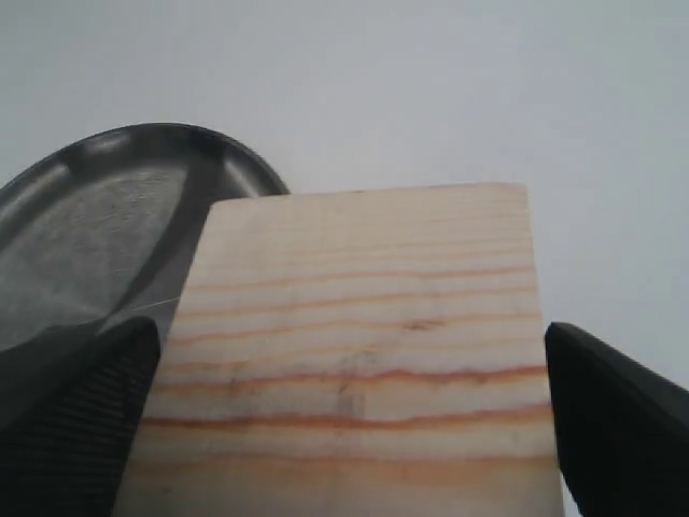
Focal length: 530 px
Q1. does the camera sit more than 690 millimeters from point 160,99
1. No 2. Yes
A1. 1

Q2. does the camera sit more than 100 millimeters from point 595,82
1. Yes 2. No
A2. 1

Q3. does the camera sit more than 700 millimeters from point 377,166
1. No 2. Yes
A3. 1

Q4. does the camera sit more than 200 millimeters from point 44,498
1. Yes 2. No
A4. 2

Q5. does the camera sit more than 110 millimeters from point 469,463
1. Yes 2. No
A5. 2

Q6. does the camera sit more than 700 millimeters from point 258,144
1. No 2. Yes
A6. 1

